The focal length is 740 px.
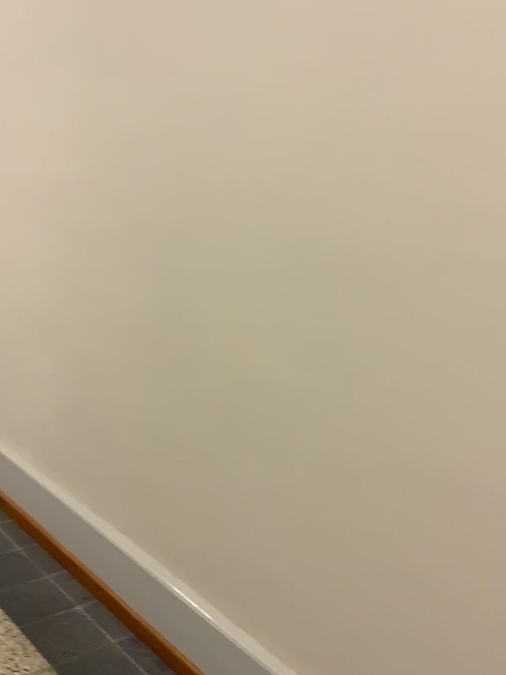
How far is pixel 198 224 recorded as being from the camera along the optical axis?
1.95 meters

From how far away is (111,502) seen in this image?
7.78 ft

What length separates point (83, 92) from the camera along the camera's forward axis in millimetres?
2320

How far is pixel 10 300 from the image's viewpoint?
2.82 m

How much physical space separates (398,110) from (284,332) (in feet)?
1.86

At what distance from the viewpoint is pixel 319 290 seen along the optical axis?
5.42 ft

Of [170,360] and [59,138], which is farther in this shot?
[59,138]

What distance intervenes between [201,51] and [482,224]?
94 cm

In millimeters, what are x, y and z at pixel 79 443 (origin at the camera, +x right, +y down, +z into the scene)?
(-586, 358, 2489)

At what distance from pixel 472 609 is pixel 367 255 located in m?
0.73

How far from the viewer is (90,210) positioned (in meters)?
2.34

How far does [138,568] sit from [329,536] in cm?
77

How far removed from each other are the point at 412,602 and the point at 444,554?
0.47ft

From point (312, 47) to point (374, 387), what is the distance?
754mm

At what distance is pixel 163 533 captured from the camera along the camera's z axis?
7.12ft

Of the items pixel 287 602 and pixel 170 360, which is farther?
pixel 170 360

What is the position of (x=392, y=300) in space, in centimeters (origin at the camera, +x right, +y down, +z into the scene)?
(29, -7, 151)

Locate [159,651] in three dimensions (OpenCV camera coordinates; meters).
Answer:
(-0.27, 0.90, 2.11)

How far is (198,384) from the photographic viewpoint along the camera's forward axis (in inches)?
78.6

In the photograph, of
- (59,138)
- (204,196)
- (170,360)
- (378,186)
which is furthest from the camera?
(59,138)

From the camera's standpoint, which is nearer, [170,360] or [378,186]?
[378,186]

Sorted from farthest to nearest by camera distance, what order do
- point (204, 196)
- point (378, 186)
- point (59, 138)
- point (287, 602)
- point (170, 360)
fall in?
point (59, 138) > point (170, 360) > point (204, 196) > point (287, 602) > point (378, 186)

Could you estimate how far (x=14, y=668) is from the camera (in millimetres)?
1970
